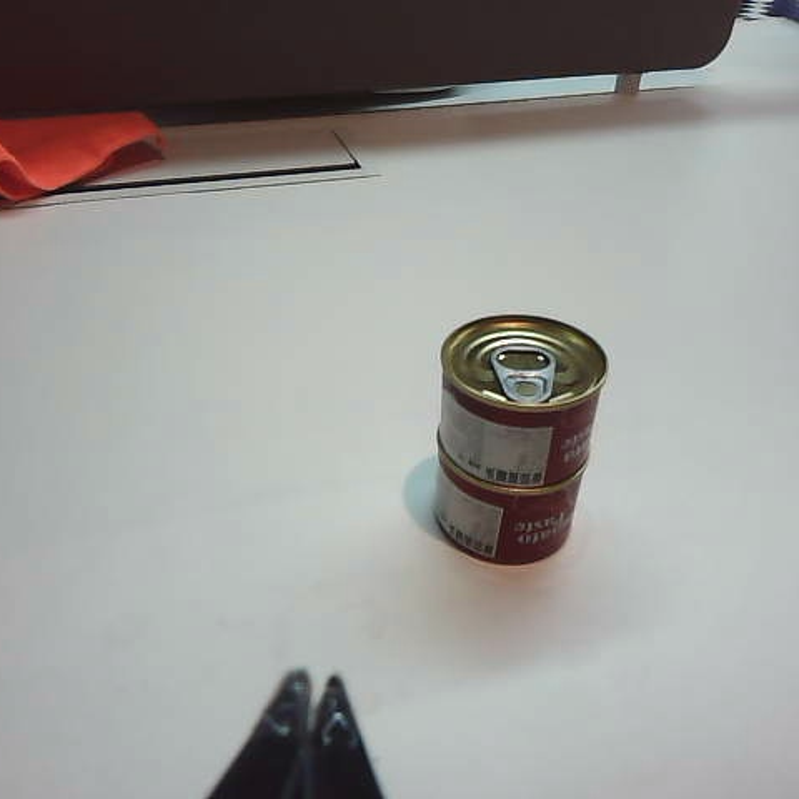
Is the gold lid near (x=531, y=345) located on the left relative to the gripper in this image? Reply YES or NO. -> NO.
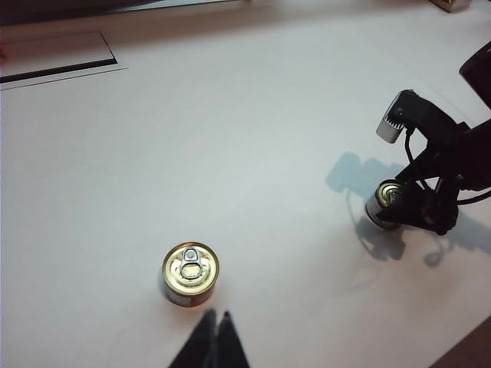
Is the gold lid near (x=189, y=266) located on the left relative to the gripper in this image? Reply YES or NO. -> YES.
